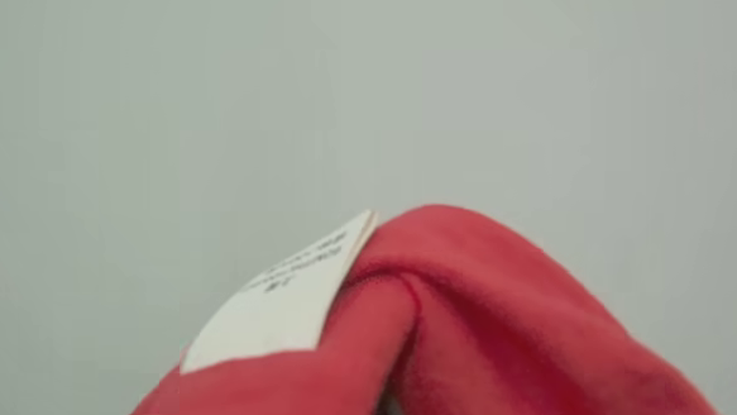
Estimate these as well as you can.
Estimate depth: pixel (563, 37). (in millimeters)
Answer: 479 mm
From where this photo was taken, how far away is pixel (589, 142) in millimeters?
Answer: 487 mm
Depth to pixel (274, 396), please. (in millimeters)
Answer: 71 mm
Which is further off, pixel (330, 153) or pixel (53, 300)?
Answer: pixel (53, 300)
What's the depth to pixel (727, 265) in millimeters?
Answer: 476 mm
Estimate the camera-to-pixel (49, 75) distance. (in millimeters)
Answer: 616 mm
